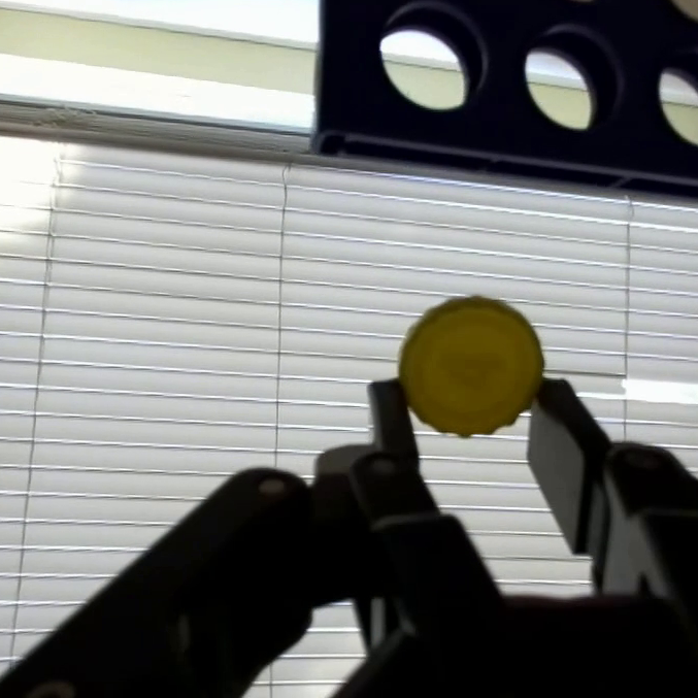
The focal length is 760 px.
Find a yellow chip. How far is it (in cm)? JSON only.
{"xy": [471, 366], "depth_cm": 15.7}
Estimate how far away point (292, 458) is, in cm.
63.8
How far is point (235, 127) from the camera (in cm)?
64.8
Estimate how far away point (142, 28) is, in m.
0.675
